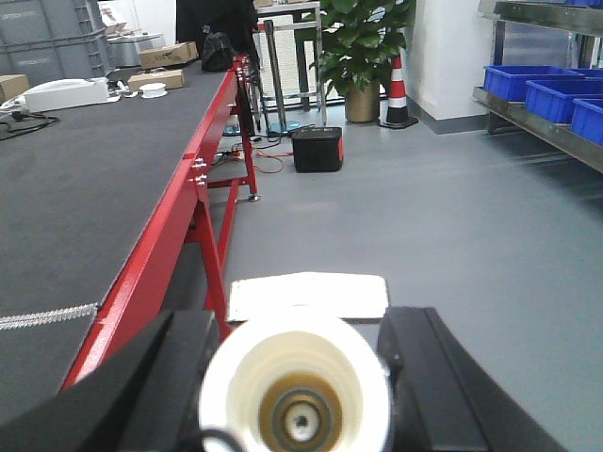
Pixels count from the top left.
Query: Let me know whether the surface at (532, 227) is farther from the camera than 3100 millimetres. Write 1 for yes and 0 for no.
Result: 0
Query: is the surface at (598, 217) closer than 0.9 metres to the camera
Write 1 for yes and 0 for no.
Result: 0
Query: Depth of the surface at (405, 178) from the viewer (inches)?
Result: 108 inches
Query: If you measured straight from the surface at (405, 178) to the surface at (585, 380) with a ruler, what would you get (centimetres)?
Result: 154 centimetres
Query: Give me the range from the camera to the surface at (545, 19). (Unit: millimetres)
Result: 2276 millimetres
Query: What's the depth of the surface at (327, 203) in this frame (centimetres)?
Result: 254 centimetres
